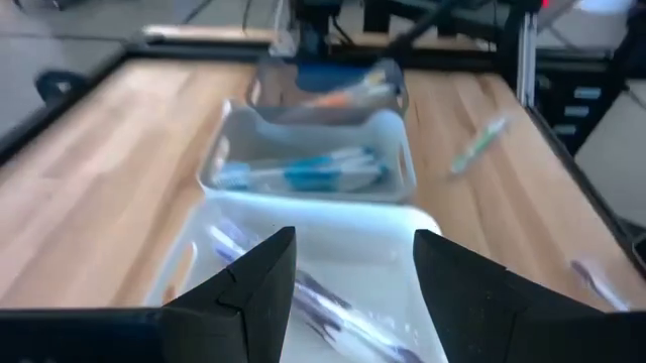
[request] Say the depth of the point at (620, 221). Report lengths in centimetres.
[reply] 35.8 centimetres
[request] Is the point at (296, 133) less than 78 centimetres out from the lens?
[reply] yes
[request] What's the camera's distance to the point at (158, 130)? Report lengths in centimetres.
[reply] 47.1 centimetres
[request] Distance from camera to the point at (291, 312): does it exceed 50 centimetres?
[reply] no
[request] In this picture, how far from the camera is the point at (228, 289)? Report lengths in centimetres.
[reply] 6.5 centimetres
